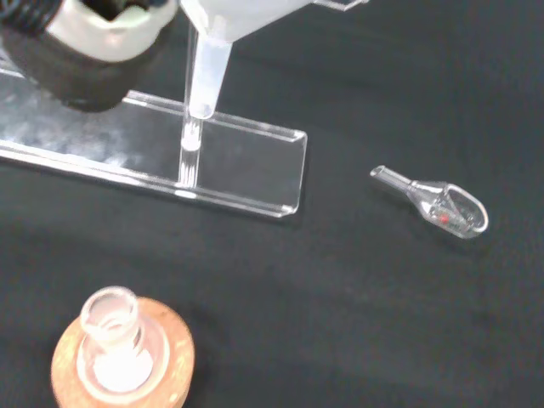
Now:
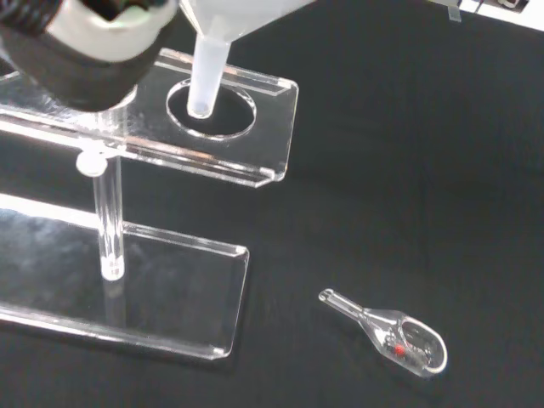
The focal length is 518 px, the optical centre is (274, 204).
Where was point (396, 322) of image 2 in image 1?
[442, 190]
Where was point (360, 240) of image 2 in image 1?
[405, 133]
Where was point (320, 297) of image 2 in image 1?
[372, 173]
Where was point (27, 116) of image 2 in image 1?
out of view
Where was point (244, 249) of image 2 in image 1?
[302, 134]
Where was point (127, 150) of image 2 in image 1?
out of view
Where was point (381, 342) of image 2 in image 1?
[427, 212]
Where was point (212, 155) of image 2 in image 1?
out of view
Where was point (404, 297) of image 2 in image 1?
[446, 179]
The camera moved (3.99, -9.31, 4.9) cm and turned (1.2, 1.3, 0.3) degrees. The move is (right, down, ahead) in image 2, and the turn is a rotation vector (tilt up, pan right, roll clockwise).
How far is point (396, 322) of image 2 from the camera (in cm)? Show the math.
In image 1: (442, 190)
Lens distortion: small
Without the rotation = (442, 190) rotated by (-1.2, -1.3, -0.3) degrees = (429, 200)
Disparity in y = 200 - 322 = -122 px
Pixels from centre = 200 - 204 = -4 px
Depth = (focal length * move down - pixels from centre * move ahead) / disparity = (518 * (-9.31) - (-4) * 4.9) / (-122) = (-4822.58 - (-19.6)) / (-122) = -4802.98 / (-122) = 39.4 cm
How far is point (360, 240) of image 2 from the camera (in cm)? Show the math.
In image 1: (405, 133)
Lens distortion: small
Without the rotation = (405, 133) rotated by (-1.2, -1.3, -0.3) degrees = (392, 144)
Disparity in y = 144 - 240 = -96 px
Pixels from centre = 144 - 204 = -60 px
Depth = (focal length * move down - pixels from centre * move ahead) / disparity = (518 * (-9.31) - (-60) * 4.9) / (-96) = (-4822.58 - (-294)) / (-96) = -4528.58 / (-96) = 47.2 cm
